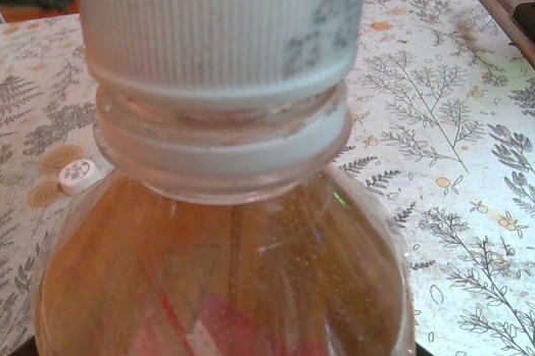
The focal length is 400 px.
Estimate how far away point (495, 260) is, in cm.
20.6
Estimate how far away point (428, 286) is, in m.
0.203
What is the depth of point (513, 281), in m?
0.197
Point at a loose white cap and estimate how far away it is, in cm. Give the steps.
Pixel: (76, 174)
Endpoints: (60, 186), (95, 166)
Span in pixels = sqrt((95 - 60)**2 + (186 - 166)**2) = 40 px
Physical span ~ 2.9 cm
Depth = focal length * physical span / span in pixels = 400 * 2.9 / 40 = 29.0 cm
